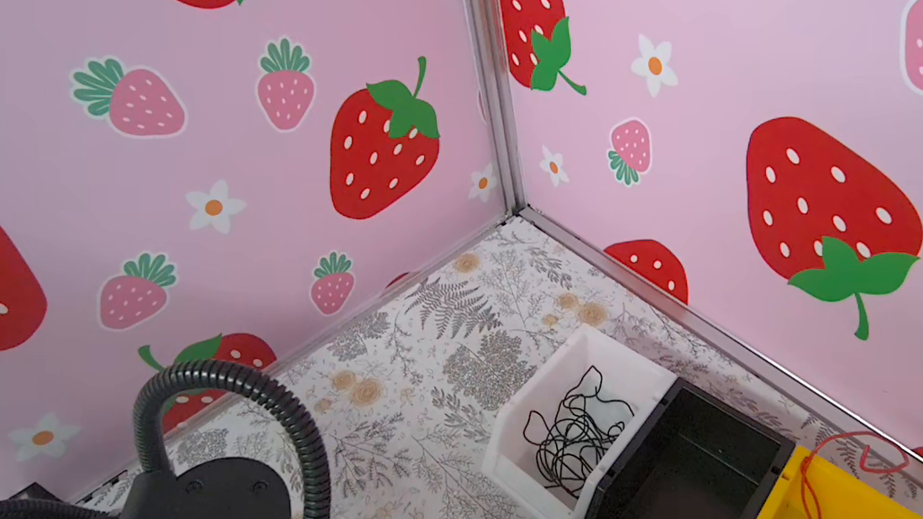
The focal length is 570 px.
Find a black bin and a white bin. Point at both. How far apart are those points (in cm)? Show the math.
Black bin: at (698, 505), depth ≈ 55.8 cm
White bin: at (618, 357), depth ≈ 61.6 cm
Gap in the image plane ≈ 14.7 cm
Depth gap = 61.6 − 55.8 = 5.8 cm
Straight-line distance = √(gap in the image plane² + depth gap²) = √(14.7² + 5.8²) = 15.8 cm
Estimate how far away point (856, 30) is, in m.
0.443
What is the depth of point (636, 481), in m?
0.556
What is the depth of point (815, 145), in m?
0.517
